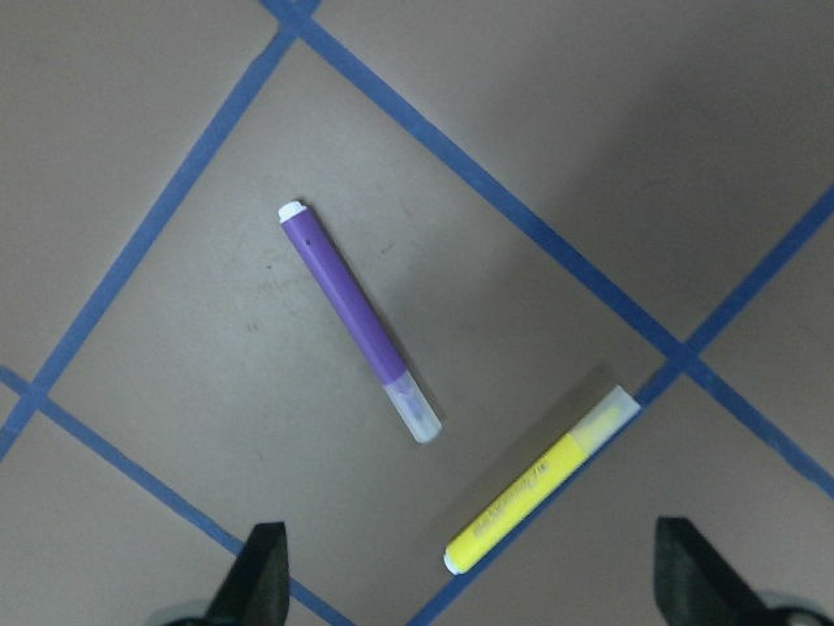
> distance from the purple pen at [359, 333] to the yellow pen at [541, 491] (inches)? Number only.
4.9
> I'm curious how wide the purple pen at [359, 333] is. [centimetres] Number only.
1.6
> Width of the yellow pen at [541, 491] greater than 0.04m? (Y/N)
N.
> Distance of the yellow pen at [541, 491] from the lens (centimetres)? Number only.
31.2
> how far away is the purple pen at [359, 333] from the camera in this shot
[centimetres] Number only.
29.4
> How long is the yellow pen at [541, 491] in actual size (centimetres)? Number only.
13.2
